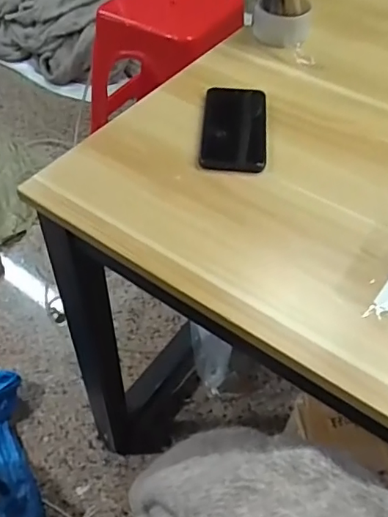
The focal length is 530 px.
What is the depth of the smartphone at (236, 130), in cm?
65.9
